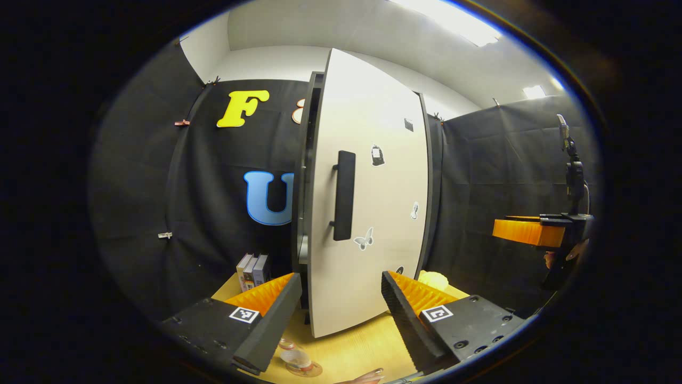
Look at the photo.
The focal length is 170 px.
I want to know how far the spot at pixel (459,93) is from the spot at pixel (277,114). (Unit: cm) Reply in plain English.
213.2 centimeters or so.
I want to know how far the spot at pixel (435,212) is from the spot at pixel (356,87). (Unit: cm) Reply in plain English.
119.6 centimeters or so.
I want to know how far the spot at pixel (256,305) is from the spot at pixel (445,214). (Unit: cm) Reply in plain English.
137.3 centimeters or so.
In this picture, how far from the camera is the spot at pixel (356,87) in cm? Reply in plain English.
It's 30.0 centimeters away.
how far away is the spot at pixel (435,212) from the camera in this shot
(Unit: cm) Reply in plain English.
116.8 centimeters or so.
